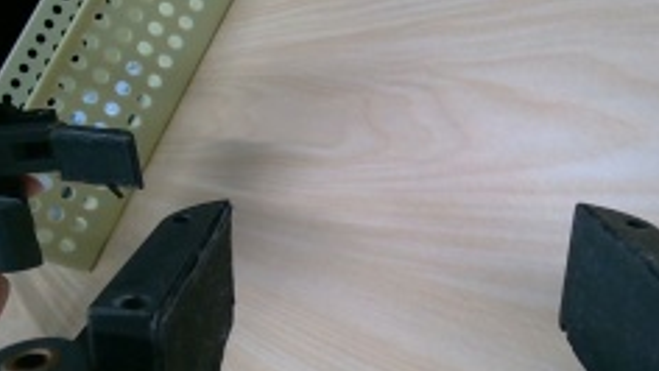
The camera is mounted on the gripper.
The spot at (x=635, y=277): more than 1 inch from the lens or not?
Yes.
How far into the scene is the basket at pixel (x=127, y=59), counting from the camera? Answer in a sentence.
In camera coordinates, the basket at pixel (x=127, y=59) has a depth of 15.4 inches.
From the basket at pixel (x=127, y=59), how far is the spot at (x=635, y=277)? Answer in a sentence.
Between the basket at pixel (x=127, y=59) and the spot at (x=635, y=277), the distance is 14.5 inches.
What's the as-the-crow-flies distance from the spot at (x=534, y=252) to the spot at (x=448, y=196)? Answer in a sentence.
Between the spot at (x=534, y=252) and the spot at (x=448, y=196), the distance is 1.6 inches.
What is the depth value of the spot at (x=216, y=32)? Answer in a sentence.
In this image, the depth of the spot at (x=216, y=32) is roughly 16.8 inches.
